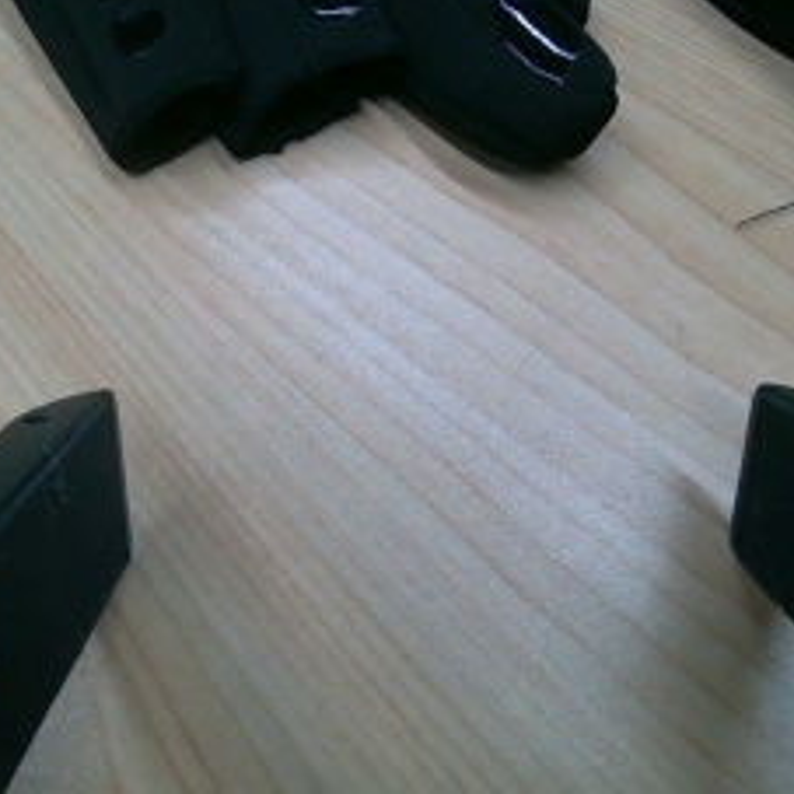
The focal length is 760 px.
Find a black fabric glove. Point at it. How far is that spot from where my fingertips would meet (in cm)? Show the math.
Where the fingertips would meet: at (422, 418), depth ≈ 11.2 cm
Black fabric glove: at (508, 75), depth ≈ 12.4 cm
Ahead = object depth − fingertip depth = 12.4 − 11.2 = 1.2 cm
Right of the fingertips ≈ 1.5 cm
Down from the fingertips ≈ -5.5 cm
Straight-line distance = √(ahead² + right² + down²) = √(1.2² + 1.5² + (-5.5)²) = 5.8 cm
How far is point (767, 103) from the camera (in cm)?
14.2
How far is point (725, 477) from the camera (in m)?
0.11
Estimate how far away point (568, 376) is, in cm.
11.4
